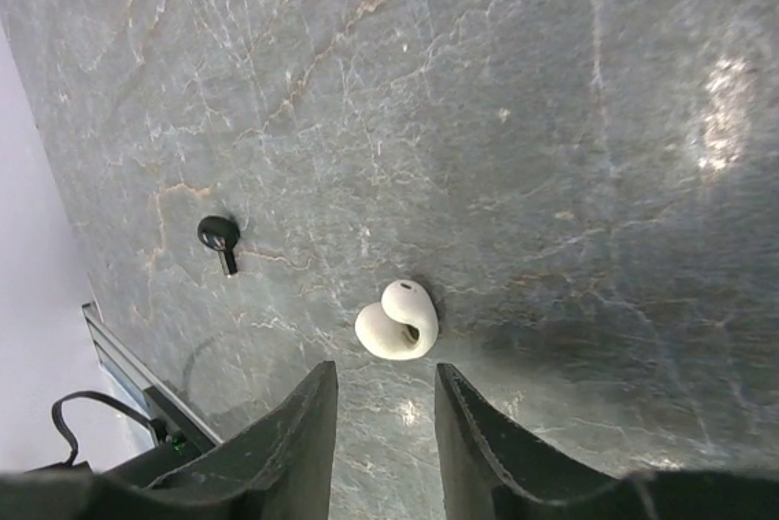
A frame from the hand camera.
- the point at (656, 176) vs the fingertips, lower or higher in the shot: higher
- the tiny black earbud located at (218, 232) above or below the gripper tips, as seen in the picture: above
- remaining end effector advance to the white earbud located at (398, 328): 0.7 inches
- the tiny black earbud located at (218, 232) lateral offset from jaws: left: 2.9 inches
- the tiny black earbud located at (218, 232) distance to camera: 9.3 inches
